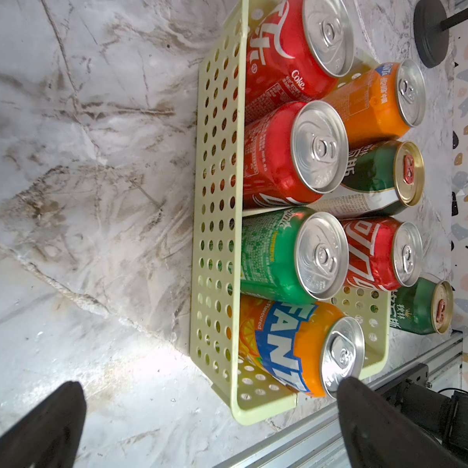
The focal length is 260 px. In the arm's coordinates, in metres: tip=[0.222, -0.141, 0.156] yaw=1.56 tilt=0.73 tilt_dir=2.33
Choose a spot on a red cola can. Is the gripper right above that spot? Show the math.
Red cola can: at (301, 43)
Going straight down, the gripper lands at: (116, 311)
Error right in the picture ~ 0.088 m
Error up in the picture ~ 0.171 m
Picture right, in the arm's axes = (cos(yaw), sin(yaw)) = (cos(1.56), sin(1.56)) = (0.011, 1.000)
Picture up, in the arm's axes = (-sin(yaw), cos(yaw)) = (-1.000, 0.011)
Move = error right * picture right + error up * picture up = 0.088 * (0.011, 1.000) + 0.171 * (-1.000, 0.011) = (-0.170, 0.090) m
Goal = tip + move = (0.222, -0.141) + (-0.170, 0.090) = (0.052, -0.051) m
Length of the move = sqrt((-0.170)**2 + 0.090**2) = 0.192 m
Lined up (within 0.02 m)? 0.192 >= 0.02, so no
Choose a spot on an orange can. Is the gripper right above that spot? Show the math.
Orange can: at (379, 103)
Going straight down, the gripper lands at: (116, 311)
Error right in the picture ~ 0.185 m
Error up in the picture ~ 0.161 m
Picture right, in the arm's axes = (cos(yaw), sin(yaw)) = (cos(1.56), sin(1.56)) = (0.011, 1.000)
Picture up, in the arm's axes = (-sin(yaw), cos(yaw)) = (-1.000, 0.011)
Move = error right * picture right + error up * picture up = 0.185 * (0.011, 1.000) + 0.161 * (-1.000, 0.011) = (-0.159, 0.187) m
Goal = tip + move = (0.222, -0.141) + (-0.159, 0.187) = (0.063, 0.046) m
Length of the move = sqrt((-0.159)**2 + 0.187**2) = 0.245 m
Lined up (within 0.02 m)? 0.245 >= 0.02, so no
